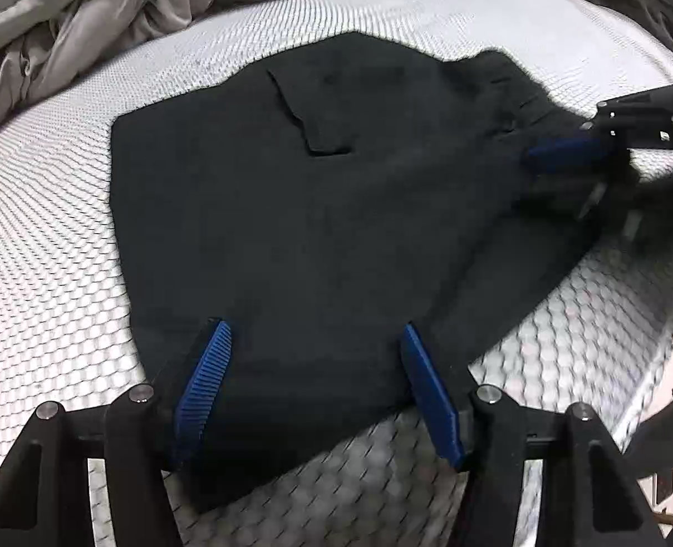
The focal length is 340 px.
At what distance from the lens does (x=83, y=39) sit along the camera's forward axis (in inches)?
12.92

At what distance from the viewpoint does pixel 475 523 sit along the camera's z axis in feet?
0.155

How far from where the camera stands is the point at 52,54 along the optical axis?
0.300m

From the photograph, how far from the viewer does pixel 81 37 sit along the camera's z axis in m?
0.322

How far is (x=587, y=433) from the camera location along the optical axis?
0.204 ft

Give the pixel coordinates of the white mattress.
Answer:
[18, 251]

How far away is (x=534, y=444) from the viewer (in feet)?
0.230
